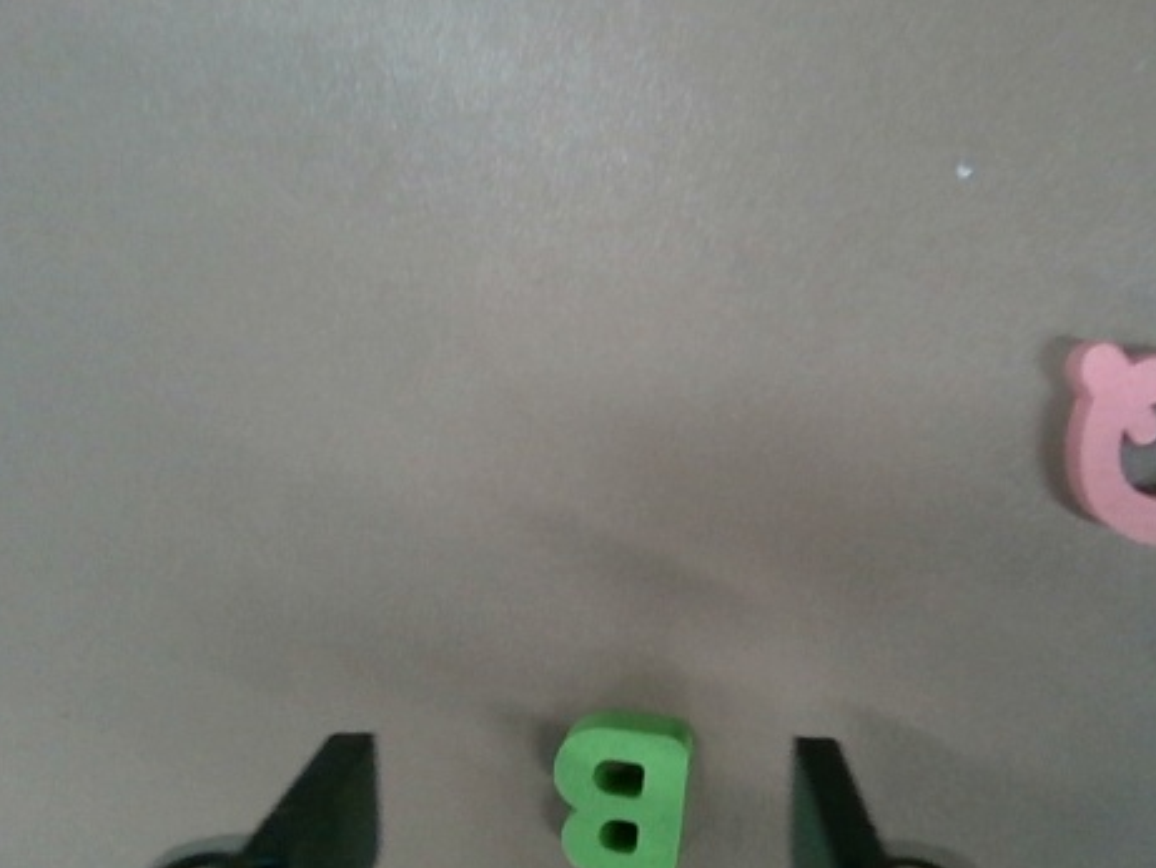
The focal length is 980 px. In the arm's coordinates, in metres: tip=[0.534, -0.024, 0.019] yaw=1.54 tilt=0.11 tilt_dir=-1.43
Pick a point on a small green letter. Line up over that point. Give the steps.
Small green letter: pixel (620, 761)
Where the gripper would land: (599, 763)
Offset right in the picture ≈ 0.004 m
Offset up in the picture ≈ -0.002 m
Picture right, in the arm's axes = (cos(yaw), sin(yaw)) = (cos(1.54), sin(1.54)) = (0.031, 1.000)
Picture up, in the arm's axes = (-sin(yaw), cos(yaw)) = (-1.000, 0.031)
Move = offset right × picture right + offset up × picture up = 0.004 × (0.031, 1.000) + (-0.002) × (-1.000, 0.031) = (0.002, 0.004) m
Target = tip + move = (0.534, -0.024) + (0.002, 0.004) = (0.536, -0.020) m
Distance to move = √(0.002² + 0.004²) = 0.004 m
Lined up before moving (within 0.02 m)? 0.004 < 0.02, so yes
